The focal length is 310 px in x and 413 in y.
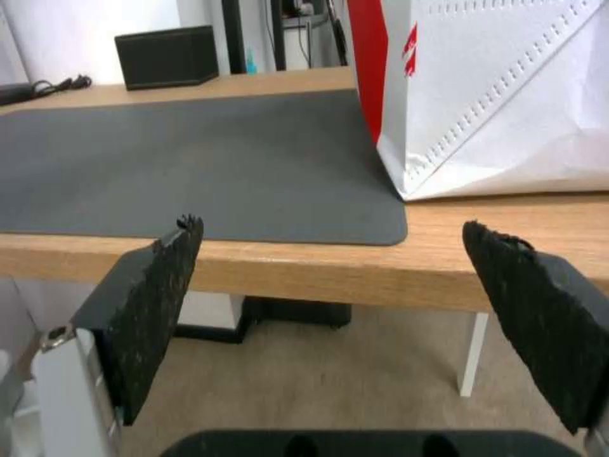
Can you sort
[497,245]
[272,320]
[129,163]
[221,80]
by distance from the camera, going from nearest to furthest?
[497,245] → [129,163] → [221,80] → [272,320]

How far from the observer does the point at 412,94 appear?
0.690 ft

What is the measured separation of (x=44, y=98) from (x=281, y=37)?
3.136ft

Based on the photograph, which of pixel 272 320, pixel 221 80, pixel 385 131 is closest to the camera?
pixel 385 131

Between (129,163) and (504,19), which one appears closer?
(504,19)

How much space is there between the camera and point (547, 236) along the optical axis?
191mm

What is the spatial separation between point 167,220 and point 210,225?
0.042 meters

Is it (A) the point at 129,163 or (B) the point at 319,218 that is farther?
(A) the point at 129,163

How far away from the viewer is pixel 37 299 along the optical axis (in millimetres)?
1326

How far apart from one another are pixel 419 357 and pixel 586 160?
3.307 ft

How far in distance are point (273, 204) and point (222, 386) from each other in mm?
977

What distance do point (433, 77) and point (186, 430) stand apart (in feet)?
3.490

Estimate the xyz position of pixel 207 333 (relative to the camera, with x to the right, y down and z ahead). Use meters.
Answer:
(-0.392, 0.314, 1.241)

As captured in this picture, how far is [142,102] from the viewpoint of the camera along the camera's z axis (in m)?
0.625

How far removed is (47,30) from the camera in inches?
35.46

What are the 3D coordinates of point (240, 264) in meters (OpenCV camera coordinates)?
(-0.044, 0.018, 0.209)

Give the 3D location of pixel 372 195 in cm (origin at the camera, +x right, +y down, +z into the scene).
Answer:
(5.4, -2.1, 24.9)

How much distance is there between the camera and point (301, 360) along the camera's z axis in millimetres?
1144

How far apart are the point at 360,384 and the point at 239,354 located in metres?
0.461

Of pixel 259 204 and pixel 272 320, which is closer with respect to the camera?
pixel 259 204

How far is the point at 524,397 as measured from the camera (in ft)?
3.189

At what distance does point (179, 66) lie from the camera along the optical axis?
0.736m

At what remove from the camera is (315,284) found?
0.665ft
